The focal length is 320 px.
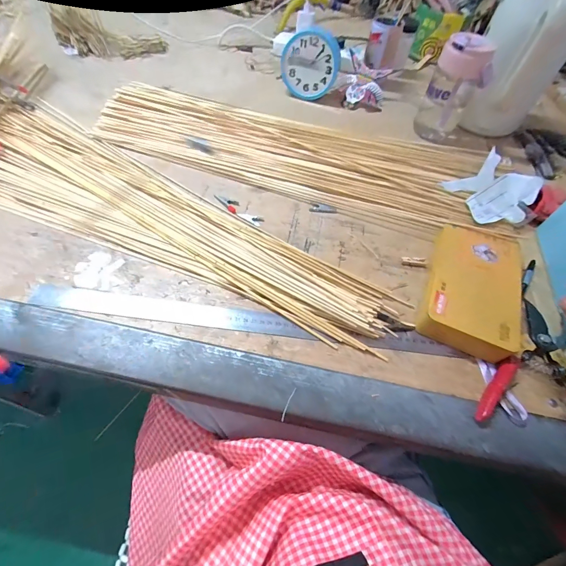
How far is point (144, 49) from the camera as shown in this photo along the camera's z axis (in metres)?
0.74

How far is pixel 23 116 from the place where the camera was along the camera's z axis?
568 mm

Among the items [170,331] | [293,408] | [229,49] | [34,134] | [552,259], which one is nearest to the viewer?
[293,408]

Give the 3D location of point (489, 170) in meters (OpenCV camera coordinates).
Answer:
(0.346, -0.189, 0.533)

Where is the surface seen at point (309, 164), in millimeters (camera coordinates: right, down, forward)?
(45, -201, 538)

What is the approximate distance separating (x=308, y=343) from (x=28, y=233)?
0.41m

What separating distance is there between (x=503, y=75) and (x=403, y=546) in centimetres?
72.0

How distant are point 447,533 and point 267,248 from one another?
372mm

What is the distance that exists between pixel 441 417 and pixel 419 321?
11.3 cm

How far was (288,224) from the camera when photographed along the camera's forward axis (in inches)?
19.07

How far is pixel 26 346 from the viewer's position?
0.35m

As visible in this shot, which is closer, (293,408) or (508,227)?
(293,408)

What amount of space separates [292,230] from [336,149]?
182mm

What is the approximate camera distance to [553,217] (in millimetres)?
482

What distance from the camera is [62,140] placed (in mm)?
542

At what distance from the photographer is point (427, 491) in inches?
16.12

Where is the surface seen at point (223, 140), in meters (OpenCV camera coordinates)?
(-0.102, -0.245, 0.547)

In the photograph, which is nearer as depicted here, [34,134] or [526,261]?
[526,261]

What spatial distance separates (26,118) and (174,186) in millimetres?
323

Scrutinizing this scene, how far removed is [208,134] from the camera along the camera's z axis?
0.55 m

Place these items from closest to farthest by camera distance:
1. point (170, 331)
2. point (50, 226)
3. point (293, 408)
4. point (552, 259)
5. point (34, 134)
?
point (293, 408) < point (170, 331) < point (50, 226) < point (552, 259) < point (34, 134)

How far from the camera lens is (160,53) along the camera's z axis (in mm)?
755
